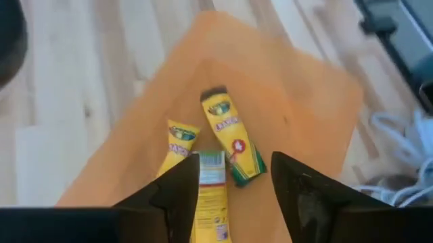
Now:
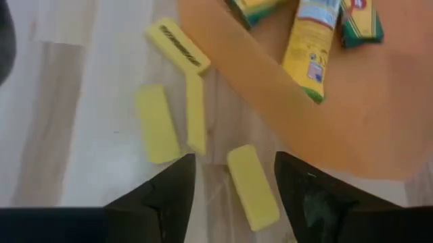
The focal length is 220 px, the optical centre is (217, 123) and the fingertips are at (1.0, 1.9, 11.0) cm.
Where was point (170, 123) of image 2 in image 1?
out of view
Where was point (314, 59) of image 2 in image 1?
[218, 222]
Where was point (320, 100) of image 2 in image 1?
out of view
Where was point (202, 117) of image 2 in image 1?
out of view
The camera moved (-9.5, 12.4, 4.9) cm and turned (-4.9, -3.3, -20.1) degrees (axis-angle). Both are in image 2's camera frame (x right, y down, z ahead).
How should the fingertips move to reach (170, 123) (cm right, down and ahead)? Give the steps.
Match in image 1: out of view, so can't triangulate
Estimated depth ≈ 15.2 cm
Right of the camera = (x − centre x) × depth / focal length = (170 − 217) × 15.2 / 220 = -3.2 cm
Down from the camera = (y − centre y) × depth / focal length = (123 − 123) × 15.2 / 220 = 0.0 cm
From the fingertips = (right, down, depth) − fingertips = (-3.2, 0.0, 15.2) − (1.0, 1.9, 11.0) = (-4.2, -1.9, 4.2) cm
Is that point where the fingertips would close? no
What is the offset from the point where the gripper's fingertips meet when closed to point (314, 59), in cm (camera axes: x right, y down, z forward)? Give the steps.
Match in image 1: (218, 222)
Lens distortion: small
Corrected for the turn = (218, 222) rotated by (4.9, 3.3, 20.1) degrees = (200, 197)
Shift in y = 197 − 59 = 138 px
Pixels from centre = 197 − 123 = 74 px
Depth = (focal length × move down − pixels from centre × move ahead) / shift = (220 × 12.4 − 74 × 4.9) / 138 = (2728 − 362.6) / 138 = 2365.4 / 138 = 17.1 cm
Right of the camera = (x − centre x) × depth / focal length = (314 − 217) × 17.1 / 220 = 7.5 cm
Down from the camera = (y − centre y) × depth / focal length = (59 − 123) × 17.1 / 220 = -5.0 cm
From the fingertips = (right, down, depth) − fingertips = (7.5, -5.0, 17.1) − (1.0, 1.9, 11.0) = (6.5, -6.9, 6.1) cm
Is that point where the fingertips would close? no
